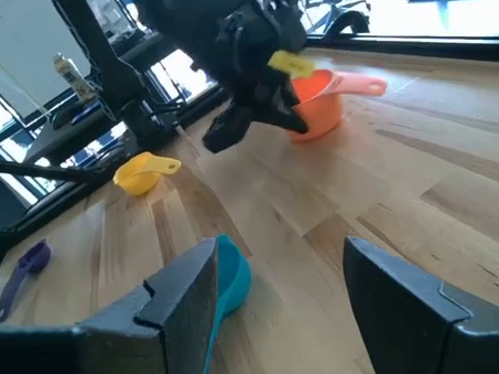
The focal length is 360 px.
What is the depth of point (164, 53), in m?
1.078
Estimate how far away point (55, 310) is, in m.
0.431
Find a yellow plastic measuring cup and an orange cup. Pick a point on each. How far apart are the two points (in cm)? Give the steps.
Yellow plastic measuring cup: pixel (138, 174), depth ~ 54.4 cm
Orange cup: pixel (318, 88), depth ~ 43.2 cm
Offset across the image ~ 27.4 cm
Depth offset = 54.4 - 43.2 = 11.2 cm
Total distance = sqrt(offset across the image**2 + depth offset**2) = sqrt(27.4**2 + 11.2**2) = 29.6 cm
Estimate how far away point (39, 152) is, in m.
1.040
